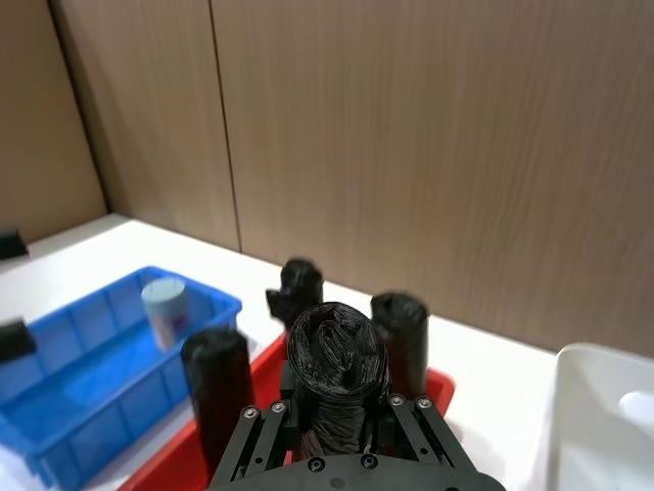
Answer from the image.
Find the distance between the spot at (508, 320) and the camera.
~50.6 centimeters
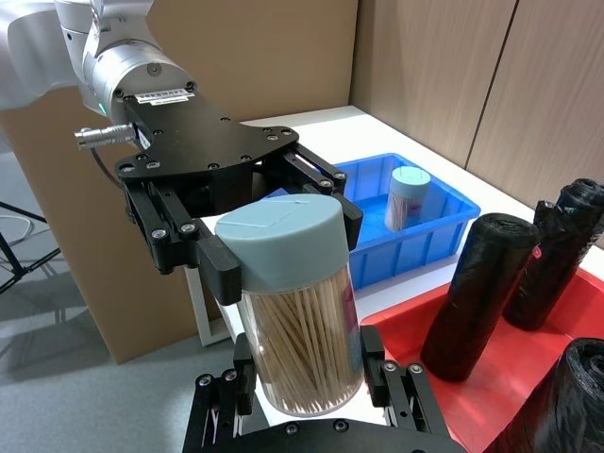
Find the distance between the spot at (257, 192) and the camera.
~18.8 centimeters
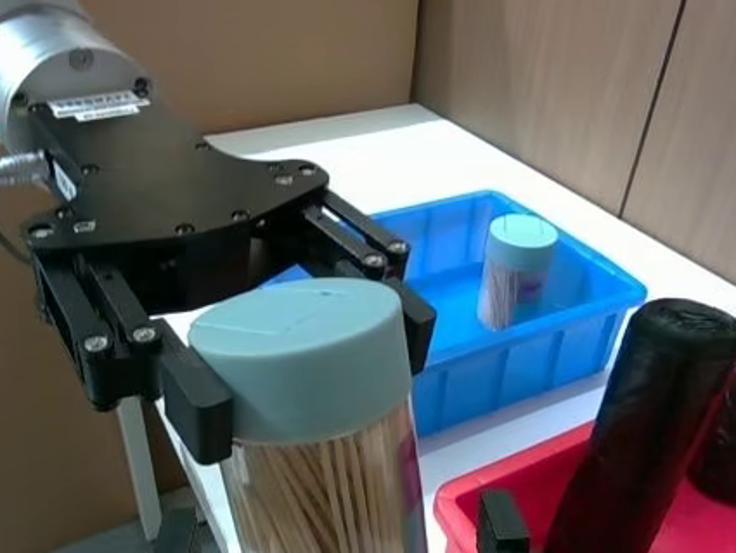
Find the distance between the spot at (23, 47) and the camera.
~22.9 centimeters
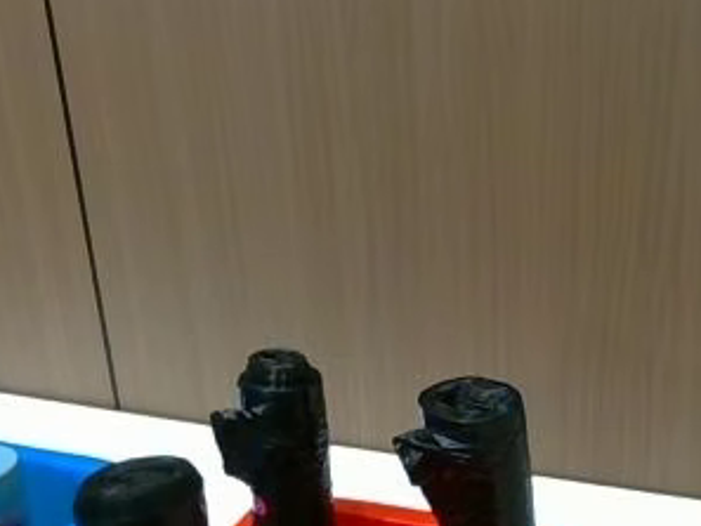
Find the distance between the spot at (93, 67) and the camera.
~69.7 centimeters
